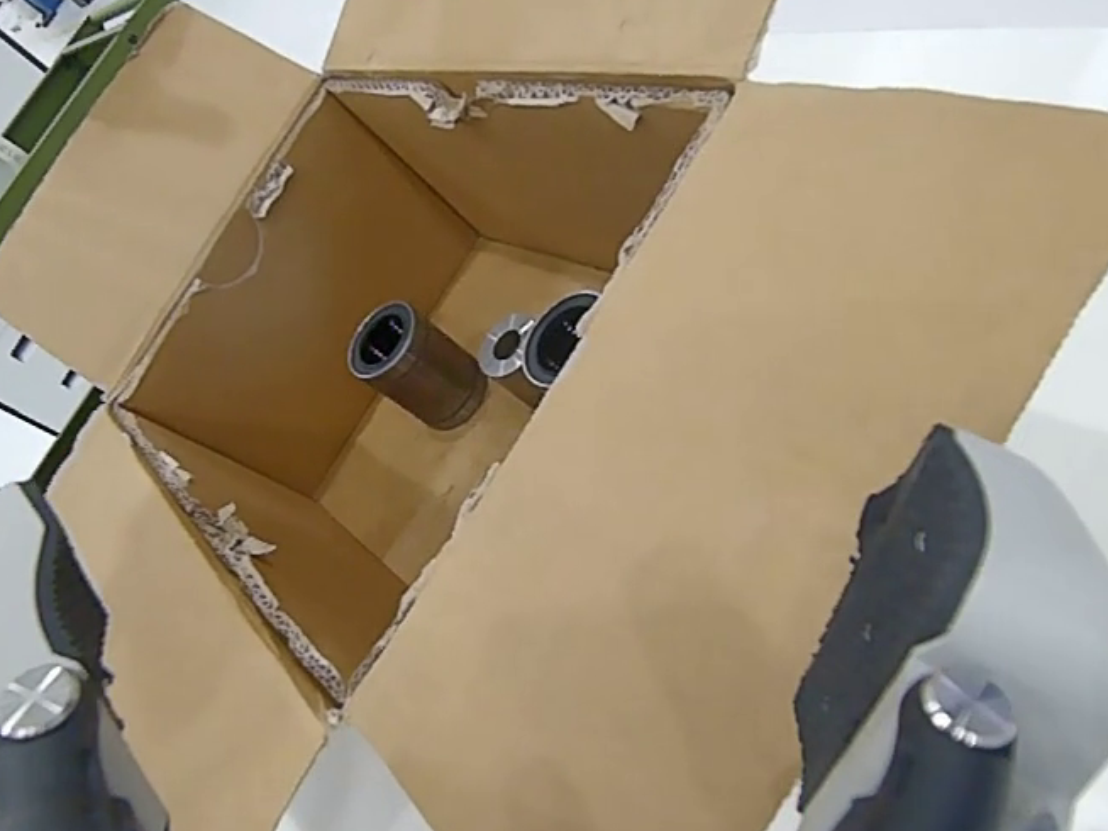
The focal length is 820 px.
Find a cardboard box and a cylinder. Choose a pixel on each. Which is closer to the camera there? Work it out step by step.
Cardboard box: pixel (565, 609), depth ~ 20.4 cm
Cylinder: pixel (398, 348), depth ~ 44.7 cm
Comparison: 20.4 < 44.7
Closer to the camera: cardboard box
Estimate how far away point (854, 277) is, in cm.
19.0
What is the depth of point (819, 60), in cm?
44.8
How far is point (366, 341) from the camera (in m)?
0.476
